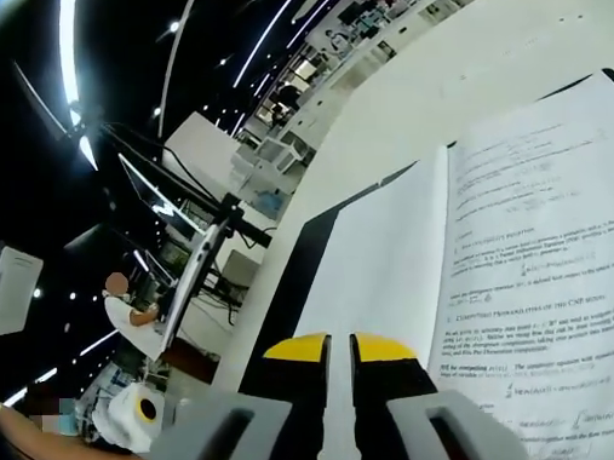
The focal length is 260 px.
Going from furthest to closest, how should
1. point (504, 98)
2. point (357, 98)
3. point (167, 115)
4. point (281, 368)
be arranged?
point (167, 115) > point (357, 98) > point (504, 98) > point (281, 368)

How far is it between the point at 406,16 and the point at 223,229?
2.45 m

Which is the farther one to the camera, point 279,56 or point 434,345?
point 279,56

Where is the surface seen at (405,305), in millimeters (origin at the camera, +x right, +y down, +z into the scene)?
(66, 53, 162)

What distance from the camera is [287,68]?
4.87 metres

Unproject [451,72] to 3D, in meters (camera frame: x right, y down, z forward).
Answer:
(0.225, -0.257, 0.305)

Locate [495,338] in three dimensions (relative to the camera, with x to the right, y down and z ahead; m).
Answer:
(0.091, 0.055, 0.092)

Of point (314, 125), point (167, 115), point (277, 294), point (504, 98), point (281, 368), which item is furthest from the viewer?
point (167, 115)

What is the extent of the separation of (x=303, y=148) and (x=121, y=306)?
2672mm

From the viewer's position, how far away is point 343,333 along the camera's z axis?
0.671ft

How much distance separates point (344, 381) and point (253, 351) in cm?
21.7

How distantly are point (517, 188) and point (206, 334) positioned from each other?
1908mm

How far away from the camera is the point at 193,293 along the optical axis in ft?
1.44

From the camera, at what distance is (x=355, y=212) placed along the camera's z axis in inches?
12.43

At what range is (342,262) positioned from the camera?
277 mm

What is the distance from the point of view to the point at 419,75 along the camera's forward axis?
41.4cm

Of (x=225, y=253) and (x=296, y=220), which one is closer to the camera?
(x=296, y=220)

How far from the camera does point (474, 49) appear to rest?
278mm

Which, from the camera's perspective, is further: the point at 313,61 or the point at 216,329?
the point at 313,61

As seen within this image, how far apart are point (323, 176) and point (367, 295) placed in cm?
36.9

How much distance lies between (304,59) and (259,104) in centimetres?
144.1

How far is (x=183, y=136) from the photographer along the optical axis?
4104mm

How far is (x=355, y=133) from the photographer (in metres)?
0.53
